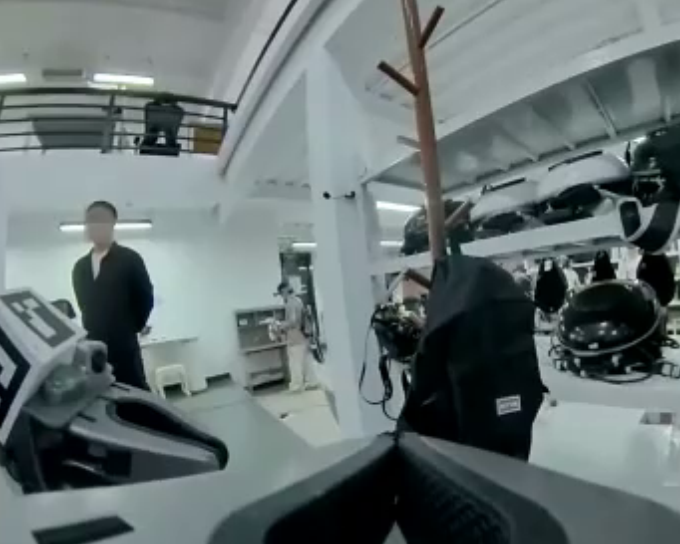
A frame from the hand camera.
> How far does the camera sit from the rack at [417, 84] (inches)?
Maybe 21.4 in.
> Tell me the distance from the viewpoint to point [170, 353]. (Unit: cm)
It's roughly 387.4 cm from the lens.
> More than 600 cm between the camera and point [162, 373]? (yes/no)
No
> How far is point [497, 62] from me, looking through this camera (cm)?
Its depth is about 178.4 cm.
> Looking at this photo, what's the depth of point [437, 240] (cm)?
The depth is 55.8 cm.
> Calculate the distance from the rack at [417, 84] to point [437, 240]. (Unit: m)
~0.322 m
